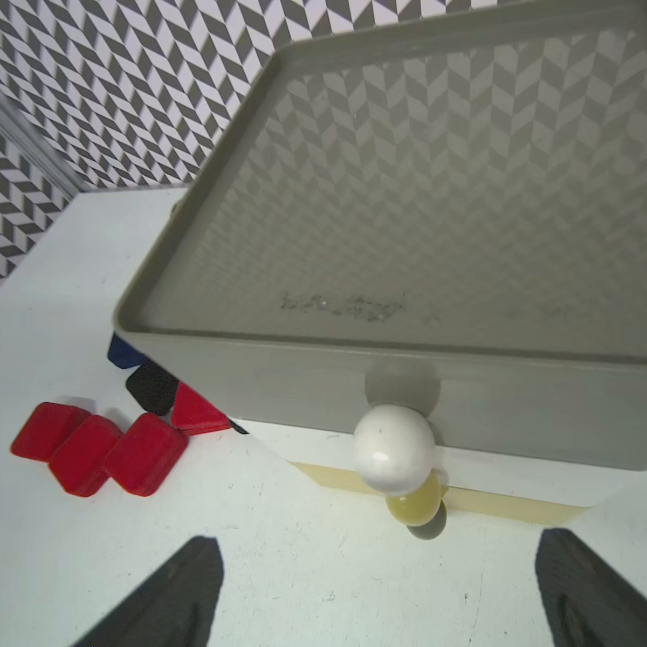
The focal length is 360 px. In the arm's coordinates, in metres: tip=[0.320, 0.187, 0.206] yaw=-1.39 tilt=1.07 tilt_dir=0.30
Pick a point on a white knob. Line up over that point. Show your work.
White knob: pixel (395, 448)
Spot straight below the gripper: (422, 580)
Gap right in the picture ≈ 0.006 m (measured parallel to the ground, though from here the point appears left of the landing spot)
Gap up in the picture ≈ 0.026 m
Picture right, in the arm's axes = (cos(yaw), sin(yaw)) = (cos(-1.39), sin(-1.39)) = (0.180, -0.984)
Picture up, in the arm's axes = (-sin(yaw), cos(yaw)) = (0.984, 0.180)
Move = gap right · picture right + gap up · picture up = 0.006 · (0.180, -0.984) + 0.026 · (0.984, 0.180) = (0.027, -0.001) m
New position = tip + move = (0.320, 0.187) + (0.027, -0.001) = (0.347, 0.186) m
Length of the move = √(0.027² + (-0.001)²) = 0.027 m
Lined up before moving (within 0.02 m)? 0.027 ≥ 0.02, so no
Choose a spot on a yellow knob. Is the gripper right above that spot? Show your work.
Yellow knob: pixel (414, 505)
Spot straight below the gripper: (422, 580)
Gap right in the picture ≈ 0.006 m (measured parallel to the ground, though from here the point appears left of the landing spot)
Gap up in the picture ≈ 0.025 m
Picture right, in the arm's axes = (cos(yaw), sin(yaw)) = (cos(-1.39), sin(-1.39)) = (0.180, -0.984)
Picture up, in the arm's axes = (-sin(yaw), cos(yaw)) = (0.984, 0.180)
Move = gap right · picture right + gap up · picture up = 0.006 · (0.180, -0.984) + 0.025 · (0.984, 0.180) = (0.026, -0.001) m
New position = tip + move = (0.320, 0.187) + (0.026, -0.001) = (0.346, 0.186) m
Length of the move = √(0.026² + (-0.001)²) = 0.026 m
Lined up (within 0.02 m)? 0.026 ≥ 0.02, so no
